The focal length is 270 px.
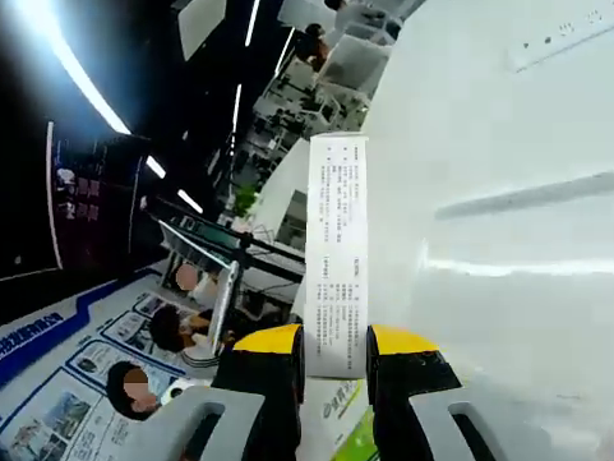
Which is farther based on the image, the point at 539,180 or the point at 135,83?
the point at 135,83

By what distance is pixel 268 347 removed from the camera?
9.0 centimetres

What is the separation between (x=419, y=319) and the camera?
0.686 feet

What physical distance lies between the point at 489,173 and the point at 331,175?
154 mm

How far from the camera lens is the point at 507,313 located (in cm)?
13.2

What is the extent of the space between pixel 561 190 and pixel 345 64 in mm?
1757

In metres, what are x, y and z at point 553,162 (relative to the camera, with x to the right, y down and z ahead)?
(0.170, -0.043, 0.125)

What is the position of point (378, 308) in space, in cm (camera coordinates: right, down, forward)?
(7.4, 8.4, 27.2)

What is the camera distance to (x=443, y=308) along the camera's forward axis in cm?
18.9

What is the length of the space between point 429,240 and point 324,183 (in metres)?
0.157

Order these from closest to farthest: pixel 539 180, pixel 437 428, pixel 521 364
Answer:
pixel 437 428 < pixel 521 364 < pixel 539 180

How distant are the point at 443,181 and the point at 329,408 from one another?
0.286 metres

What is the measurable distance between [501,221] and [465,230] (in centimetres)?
3.7

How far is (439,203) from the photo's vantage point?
23.9 cm

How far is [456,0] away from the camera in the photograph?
0.326 meters

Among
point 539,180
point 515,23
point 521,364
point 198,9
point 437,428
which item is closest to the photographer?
point 437,428

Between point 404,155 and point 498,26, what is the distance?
23.3 centimetres

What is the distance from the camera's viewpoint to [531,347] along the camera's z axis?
0.345 feet

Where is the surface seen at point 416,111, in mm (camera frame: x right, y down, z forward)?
(162, -177, 352)

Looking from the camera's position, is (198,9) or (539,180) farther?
(198,9)

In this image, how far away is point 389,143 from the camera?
0.401m

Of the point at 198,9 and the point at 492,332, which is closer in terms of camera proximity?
the point at 492,332

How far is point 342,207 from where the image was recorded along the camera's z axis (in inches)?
4.82
